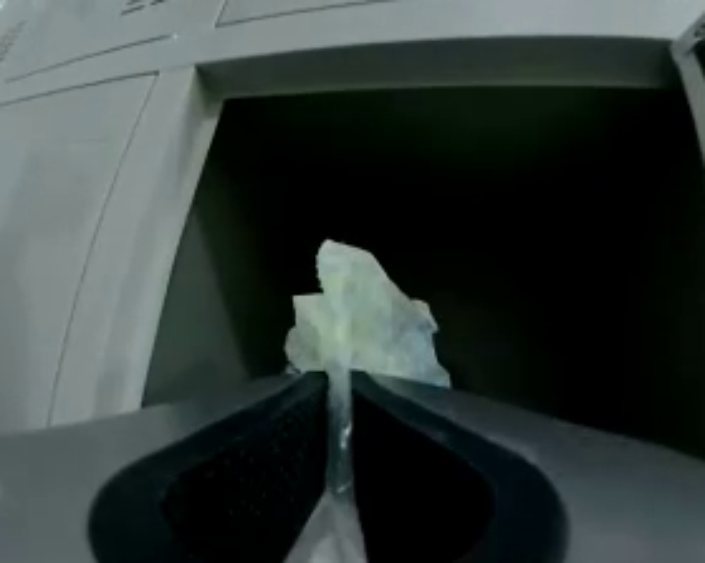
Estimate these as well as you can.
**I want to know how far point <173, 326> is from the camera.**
204 millimeters.

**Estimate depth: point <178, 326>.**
208 millimeters.

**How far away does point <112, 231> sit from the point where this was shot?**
179 millimeters.

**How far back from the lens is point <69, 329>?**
176 millimeters.

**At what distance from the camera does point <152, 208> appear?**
180 millimeters.

